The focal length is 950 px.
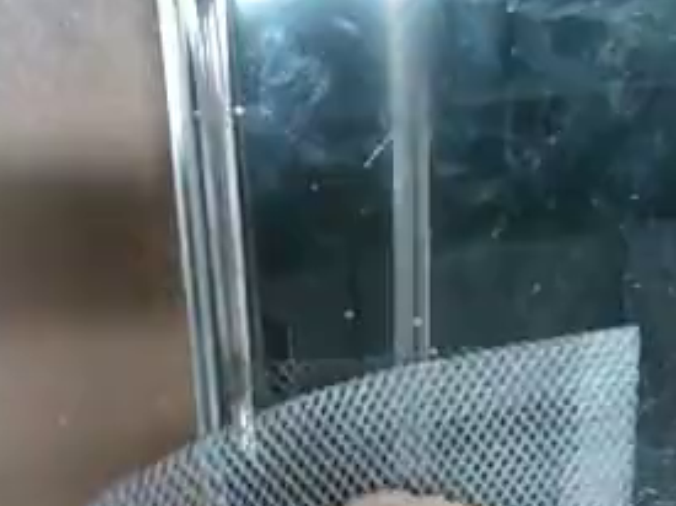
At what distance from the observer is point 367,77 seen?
0.172 m

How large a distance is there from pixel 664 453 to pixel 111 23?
0.137 metres

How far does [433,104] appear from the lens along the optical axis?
175 mm

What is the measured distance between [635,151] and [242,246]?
7.7 centimetres

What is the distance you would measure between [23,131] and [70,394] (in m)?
0.047

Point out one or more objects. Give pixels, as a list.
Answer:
- grey square mesh [446, 470]

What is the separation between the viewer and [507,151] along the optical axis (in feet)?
0.591

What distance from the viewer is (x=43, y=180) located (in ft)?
0.527

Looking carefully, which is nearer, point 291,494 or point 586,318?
point 291,494

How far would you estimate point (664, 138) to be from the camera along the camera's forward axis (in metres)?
0.188

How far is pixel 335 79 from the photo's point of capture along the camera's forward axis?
0.170 m

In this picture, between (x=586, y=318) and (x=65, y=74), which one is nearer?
(x=65, y=74)

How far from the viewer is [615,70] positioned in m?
0.183

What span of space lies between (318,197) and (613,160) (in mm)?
57

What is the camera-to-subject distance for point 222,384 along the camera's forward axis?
0.172 meters

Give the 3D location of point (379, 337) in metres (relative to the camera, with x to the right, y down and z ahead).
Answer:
(0.007, 0.016, 0.179)

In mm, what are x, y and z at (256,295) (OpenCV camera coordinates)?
(-15, 8, 171)
